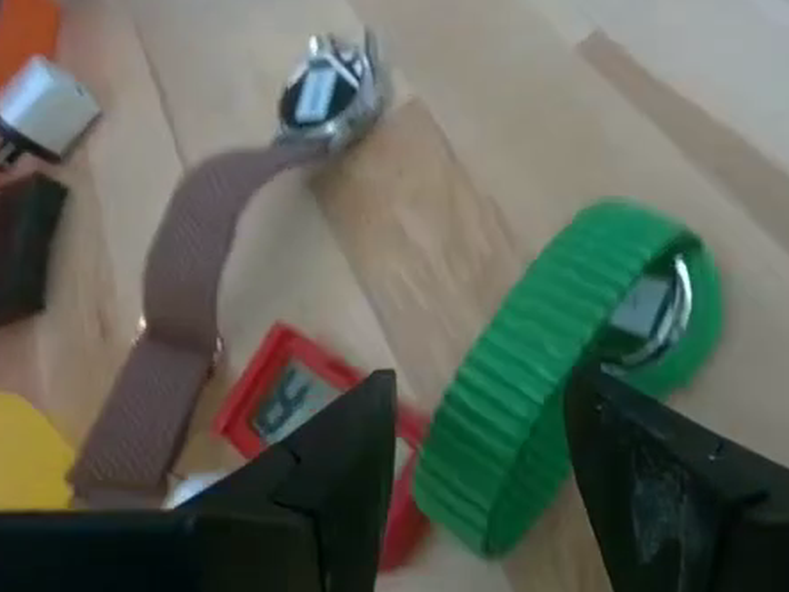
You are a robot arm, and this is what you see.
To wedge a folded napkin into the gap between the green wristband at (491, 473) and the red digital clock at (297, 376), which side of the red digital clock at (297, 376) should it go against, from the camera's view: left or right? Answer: Right
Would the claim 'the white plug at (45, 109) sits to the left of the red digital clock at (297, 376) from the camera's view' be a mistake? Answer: No
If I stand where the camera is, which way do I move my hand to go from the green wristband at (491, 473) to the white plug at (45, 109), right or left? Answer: Left
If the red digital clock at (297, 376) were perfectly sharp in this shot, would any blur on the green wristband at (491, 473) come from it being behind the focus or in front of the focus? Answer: In front of the focus
